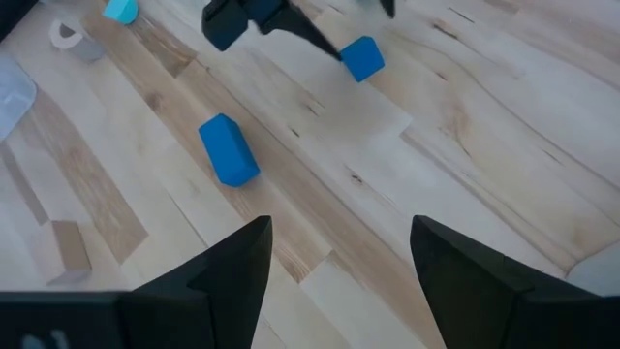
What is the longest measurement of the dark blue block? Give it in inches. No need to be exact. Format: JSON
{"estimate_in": 3}
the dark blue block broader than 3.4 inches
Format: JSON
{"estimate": false}
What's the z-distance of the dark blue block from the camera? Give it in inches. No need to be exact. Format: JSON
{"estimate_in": 11}
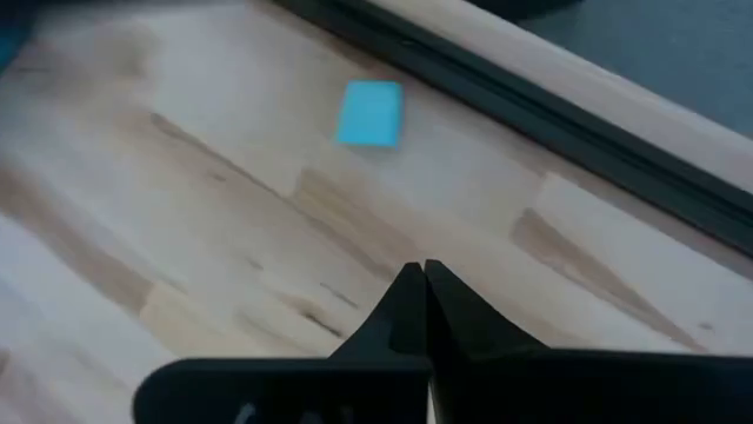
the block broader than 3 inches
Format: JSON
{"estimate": false}
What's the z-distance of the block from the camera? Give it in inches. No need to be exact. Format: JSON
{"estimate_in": 8}
